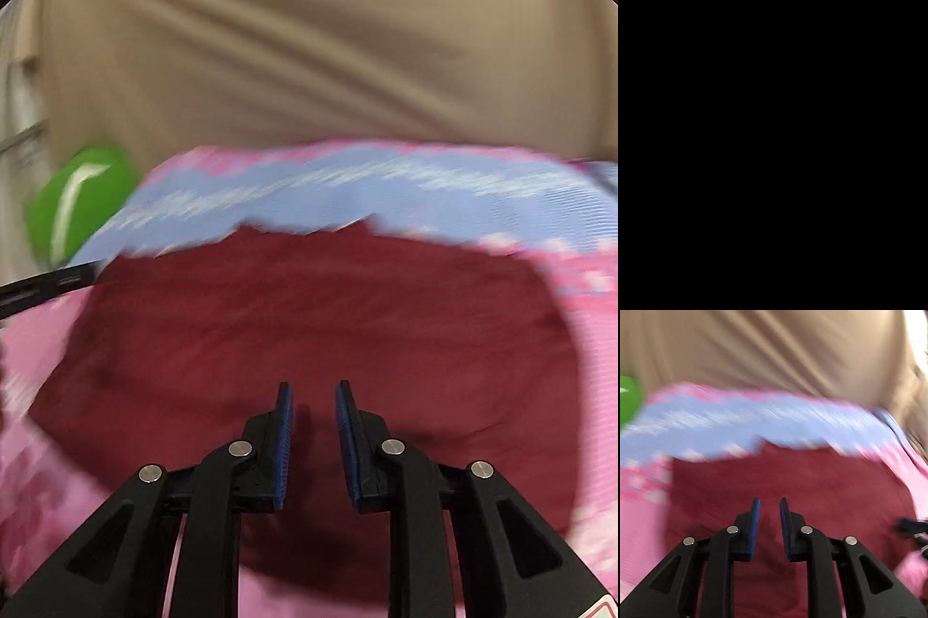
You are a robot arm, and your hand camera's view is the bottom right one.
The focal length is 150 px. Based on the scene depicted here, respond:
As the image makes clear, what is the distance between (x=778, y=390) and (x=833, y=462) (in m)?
0.379

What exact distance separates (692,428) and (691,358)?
266mm

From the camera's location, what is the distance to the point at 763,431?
0.379 m

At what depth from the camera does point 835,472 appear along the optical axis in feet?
0.871

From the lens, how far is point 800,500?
0.687ft

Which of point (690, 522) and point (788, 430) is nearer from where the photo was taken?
point (690, 522)

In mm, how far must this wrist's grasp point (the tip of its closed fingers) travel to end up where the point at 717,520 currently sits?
91

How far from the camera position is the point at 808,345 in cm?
35.4

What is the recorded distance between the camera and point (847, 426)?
1.568 feet

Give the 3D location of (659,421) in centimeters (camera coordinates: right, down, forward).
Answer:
(-34.3, -12.9, 32.0)

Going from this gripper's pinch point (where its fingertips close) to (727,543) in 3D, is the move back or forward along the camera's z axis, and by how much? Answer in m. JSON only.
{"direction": "back", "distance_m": 0.066}

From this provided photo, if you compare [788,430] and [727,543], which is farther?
[788,430]

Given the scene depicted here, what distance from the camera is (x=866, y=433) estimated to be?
480mm

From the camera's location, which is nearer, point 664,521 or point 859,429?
point 664,521

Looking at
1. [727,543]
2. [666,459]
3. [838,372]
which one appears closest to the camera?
[727,543]

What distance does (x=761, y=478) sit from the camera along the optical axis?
9.00 inches

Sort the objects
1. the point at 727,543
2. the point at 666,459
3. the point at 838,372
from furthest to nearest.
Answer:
the point at 838,372 > the point at 666,459 > the point at 727,543

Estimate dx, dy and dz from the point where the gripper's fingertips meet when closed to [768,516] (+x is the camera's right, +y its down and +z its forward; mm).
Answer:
(-3, 35, 55)

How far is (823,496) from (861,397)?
629 mm

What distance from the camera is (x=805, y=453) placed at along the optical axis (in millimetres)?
296

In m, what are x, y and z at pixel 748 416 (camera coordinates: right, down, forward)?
(-0.075, -0.141, 0.413)

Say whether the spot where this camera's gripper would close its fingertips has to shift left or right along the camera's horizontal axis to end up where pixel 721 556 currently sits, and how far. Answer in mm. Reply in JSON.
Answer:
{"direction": "left", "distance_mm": 20}

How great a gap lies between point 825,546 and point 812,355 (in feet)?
1.781

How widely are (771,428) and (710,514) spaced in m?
0.280

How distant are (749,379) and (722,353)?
0.470 ft

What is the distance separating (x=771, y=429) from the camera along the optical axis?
386mm

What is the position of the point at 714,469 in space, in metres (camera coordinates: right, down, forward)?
(-0.100, 0.009, 0.231)
